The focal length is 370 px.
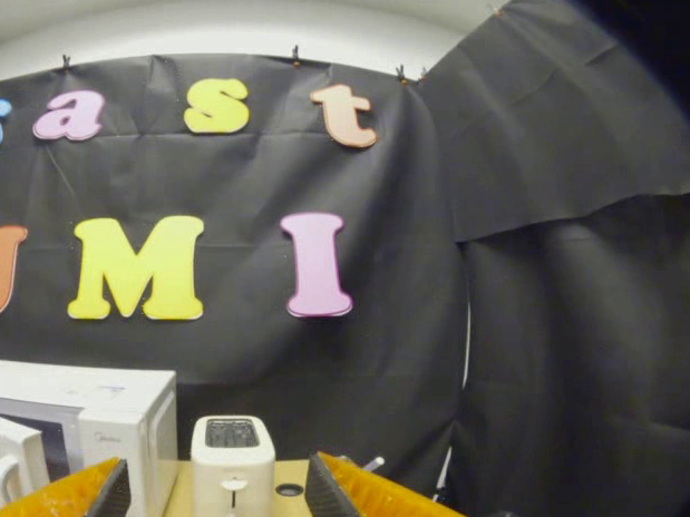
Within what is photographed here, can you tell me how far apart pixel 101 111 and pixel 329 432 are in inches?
49.98

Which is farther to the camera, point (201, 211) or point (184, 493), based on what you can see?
point (201, 211)

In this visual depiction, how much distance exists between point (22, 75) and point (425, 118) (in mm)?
1399

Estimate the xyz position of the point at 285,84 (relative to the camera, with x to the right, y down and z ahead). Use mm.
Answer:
(-130, -676, 1084)

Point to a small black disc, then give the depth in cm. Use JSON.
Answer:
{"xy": [288, 490], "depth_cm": 55.2}

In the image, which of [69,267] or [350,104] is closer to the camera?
[69,267]

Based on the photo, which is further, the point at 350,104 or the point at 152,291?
the point at 350,104

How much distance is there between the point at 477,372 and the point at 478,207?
48.5cm

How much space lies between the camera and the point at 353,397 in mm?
872

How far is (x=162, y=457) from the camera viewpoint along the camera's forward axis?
0.404m

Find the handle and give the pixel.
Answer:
(1, 476)

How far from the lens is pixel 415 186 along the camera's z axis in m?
1.069

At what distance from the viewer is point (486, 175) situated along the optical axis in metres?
0.918

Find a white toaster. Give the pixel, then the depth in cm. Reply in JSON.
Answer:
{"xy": [232, 472], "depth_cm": 38.8}

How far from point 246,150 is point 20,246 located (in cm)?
71.3

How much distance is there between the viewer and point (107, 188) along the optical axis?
2.650ft

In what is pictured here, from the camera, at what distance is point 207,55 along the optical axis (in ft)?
3.373

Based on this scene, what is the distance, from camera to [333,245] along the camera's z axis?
947mm

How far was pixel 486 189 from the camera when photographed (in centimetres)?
91.8

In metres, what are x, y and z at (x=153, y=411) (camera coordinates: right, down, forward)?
(-0.248, 0.235, 0.387)

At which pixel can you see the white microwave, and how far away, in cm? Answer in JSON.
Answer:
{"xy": [88, 417], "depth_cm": 29.3}
